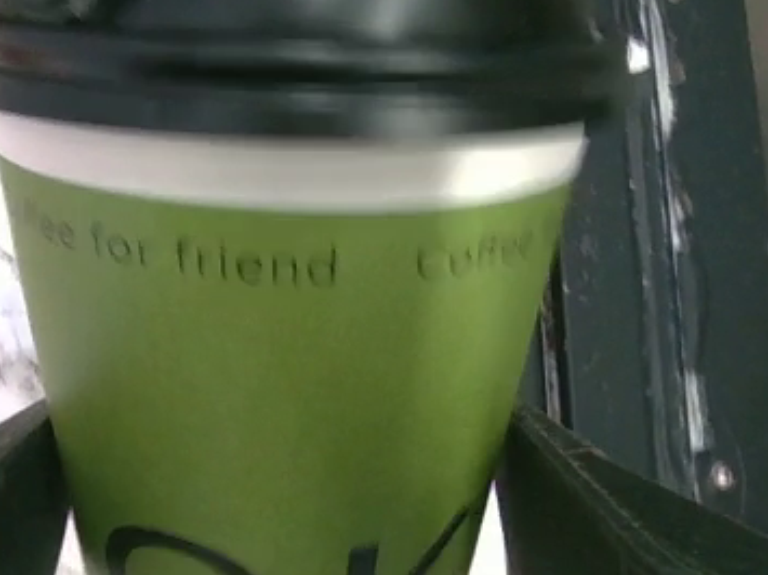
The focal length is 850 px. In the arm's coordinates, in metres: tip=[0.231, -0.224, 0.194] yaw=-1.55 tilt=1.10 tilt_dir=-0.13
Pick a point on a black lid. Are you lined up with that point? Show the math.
Black lid: at (364, 14)
Going straight down, the gripper lands at: (283, 424)
Offset right in the image ≈ -0.010 m (measured parallel to the ground, though from here the point appears right of the landing spot)
Offset up in the image ≈ 0.034 m
Image right, in the arm's axes = (cos(yaw), sin(yaw)) = (cos(-1.55), sin(-1.55)) = (0.021, -1.000)
Image up, in the arm's axes = (-sin(yaw), cos(yaw)) = (1.000, 0.021)
Move = offset right * image right + offset up * image up = -0.010 * (0.021, -1.000) + 0.034 * (1.000, 0.021) = (0.034, 0.011) m
New position = tip + move = (0.231, -0.224) + (0.034, 0.011) = (0.265, -0.213) m
Distance to move = sqrt(0.034^2 + 0.011^2) = 0.036 m
Lined up (within 0.02 m)? 0.036 >= 0.02, so no
